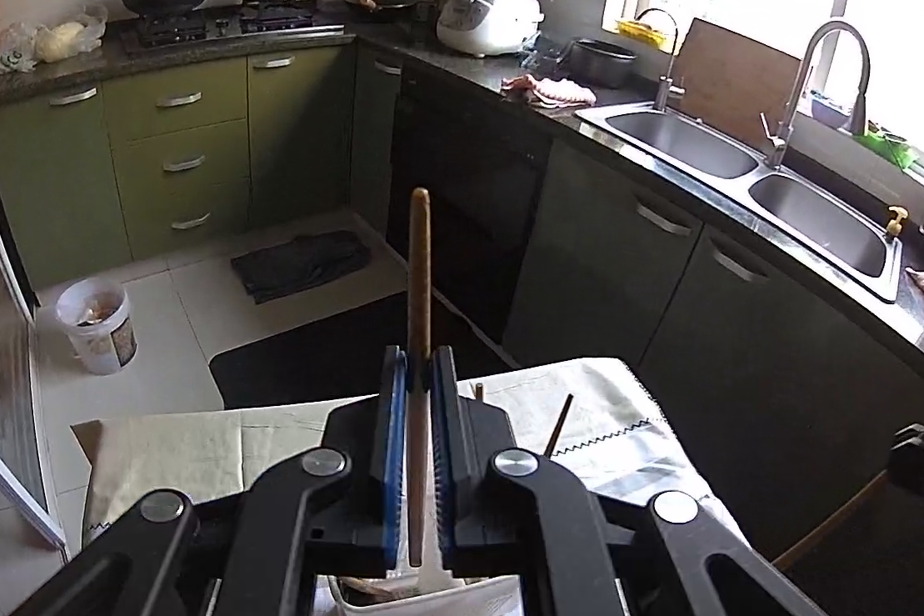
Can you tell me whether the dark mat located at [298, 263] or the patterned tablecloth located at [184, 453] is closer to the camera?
patterned tablecloth
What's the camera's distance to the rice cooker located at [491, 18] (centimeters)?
139.8
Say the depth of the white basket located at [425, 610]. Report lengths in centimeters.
23.3
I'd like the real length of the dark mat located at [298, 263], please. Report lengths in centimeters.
48.1
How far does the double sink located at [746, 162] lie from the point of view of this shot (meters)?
1.063
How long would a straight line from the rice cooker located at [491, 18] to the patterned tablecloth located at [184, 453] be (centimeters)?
136.5
